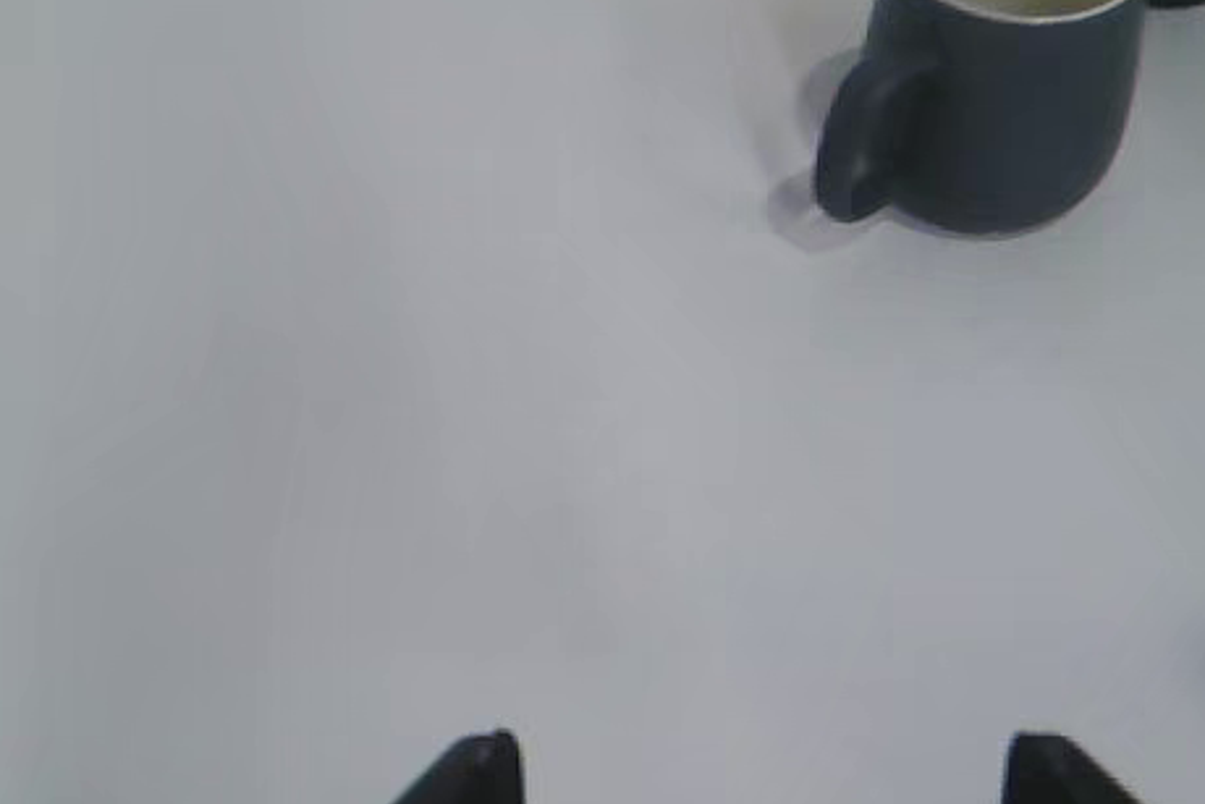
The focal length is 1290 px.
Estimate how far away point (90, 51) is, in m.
0.496
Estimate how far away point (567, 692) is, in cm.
32.8
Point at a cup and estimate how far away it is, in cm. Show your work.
Position in the image: (978, 113)
Endpoints: (863, 50), (1135, 75)
Size in the image = √((1135 - 863)² + (75 - 50)²) = 273 px
Physical size ≈ 8.4 cm
Depth = focal length · physical size / size in the image = 1290 · 8.4 / 273 = 39.7 cm
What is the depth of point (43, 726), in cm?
32.2
